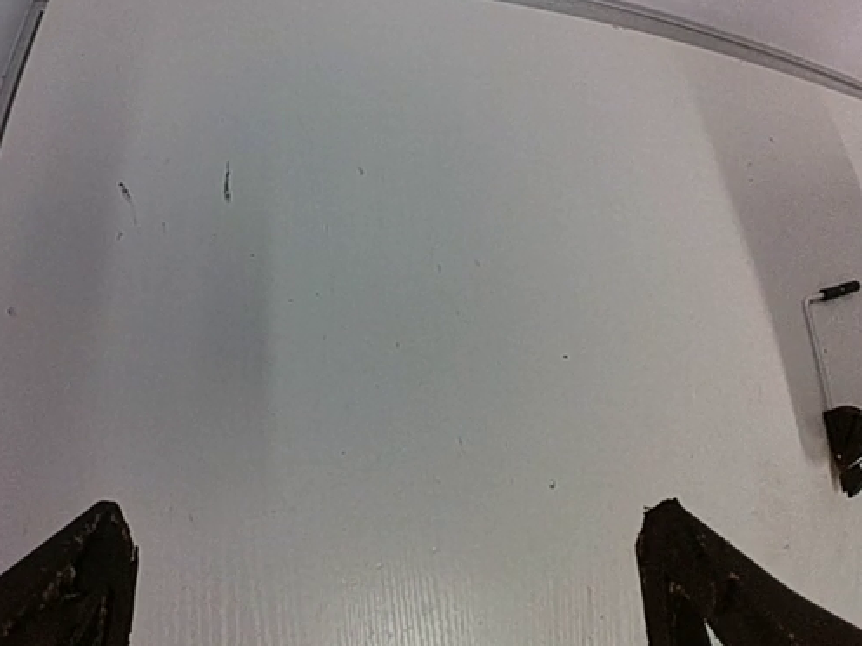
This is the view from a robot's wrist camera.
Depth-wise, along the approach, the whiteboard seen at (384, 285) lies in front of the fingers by 236 mm.
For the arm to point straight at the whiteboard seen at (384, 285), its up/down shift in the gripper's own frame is 84 mm down.
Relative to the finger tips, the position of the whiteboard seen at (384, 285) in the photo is higher.
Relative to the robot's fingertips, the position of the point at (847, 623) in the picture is lower.
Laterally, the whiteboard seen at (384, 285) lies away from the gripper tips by 5 mm left.
